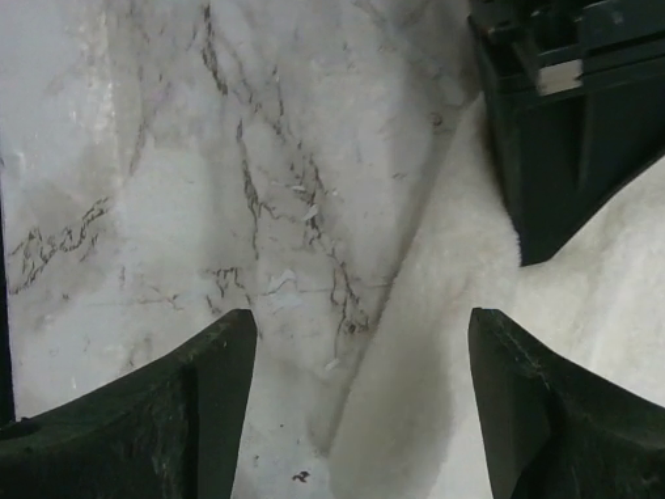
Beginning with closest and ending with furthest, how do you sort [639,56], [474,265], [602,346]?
[639,56] → [474,265] → [602,346]

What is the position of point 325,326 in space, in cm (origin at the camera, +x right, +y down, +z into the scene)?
(-0.2, 2.8, 20.6)

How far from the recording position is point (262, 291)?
203 mm

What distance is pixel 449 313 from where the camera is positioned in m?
0.189

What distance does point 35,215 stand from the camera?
19.3cm

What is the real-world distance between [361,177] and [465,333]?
0.218 ft

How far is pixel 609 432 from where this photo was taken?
0.211 ft

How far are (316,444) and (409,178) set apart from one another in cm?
10.2

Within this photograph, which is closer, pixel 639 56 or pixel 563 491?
pixel 563 491

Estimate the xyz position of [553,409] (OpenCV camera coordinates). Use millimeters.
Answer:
(32, 23, 79)

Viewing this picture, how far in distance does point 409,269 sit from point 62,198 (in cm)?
11.7

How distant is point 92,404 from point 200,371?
2.0cm

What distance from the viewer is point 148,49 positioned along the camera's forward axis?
19.5cm

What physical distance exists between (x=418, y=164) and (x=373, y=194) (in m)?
0.020

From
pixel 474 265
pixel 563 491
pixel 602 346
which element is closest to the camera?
pixel 563 491

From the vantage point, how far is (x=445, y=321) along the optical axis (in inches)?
7.42

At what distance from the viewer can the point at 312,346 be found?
0.674 feet

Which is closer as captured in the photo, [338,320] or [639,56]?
[639,56]

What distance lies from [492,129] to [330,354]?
0.097 m

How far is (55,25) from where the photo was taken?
19.2cm

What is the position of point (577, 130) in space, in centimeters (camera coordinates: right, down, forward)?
(7.1, -3.4, 15.7)

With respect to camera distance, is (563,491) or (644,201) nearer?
(563,491)

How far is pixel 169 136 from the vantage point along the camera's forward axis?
19.7 cm
